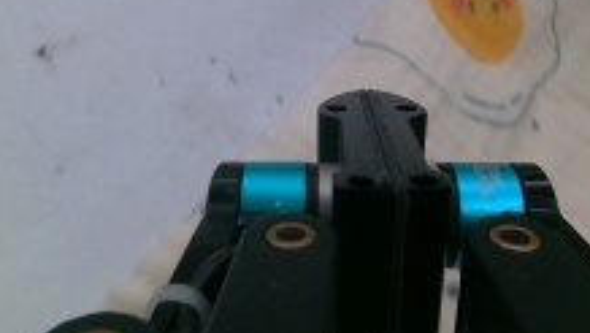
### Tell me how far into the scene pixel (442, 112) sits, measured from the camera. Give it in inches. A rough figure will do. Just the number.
7

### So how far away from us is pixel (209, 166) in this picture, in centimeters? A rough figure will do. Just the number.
16

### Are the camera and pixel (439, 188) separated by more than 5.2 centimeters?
Yes

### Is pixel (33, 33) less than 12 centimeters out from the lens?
No

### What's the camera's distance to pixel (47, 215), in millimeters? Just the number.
151

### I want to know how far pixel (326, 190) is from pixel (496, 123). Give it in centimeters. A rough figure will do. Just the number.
11

